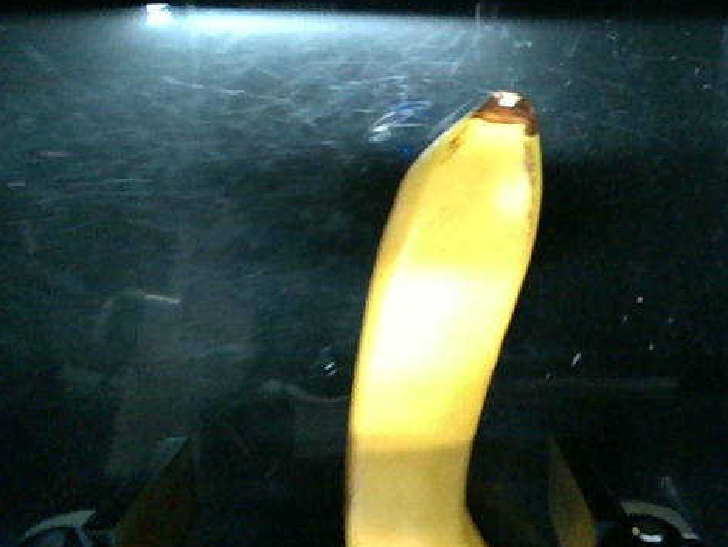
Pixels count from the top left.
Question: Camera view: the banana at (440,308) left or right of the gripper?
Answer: Right

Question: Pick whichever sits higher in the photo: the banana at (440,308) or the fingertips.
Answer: The banana at (440,308)

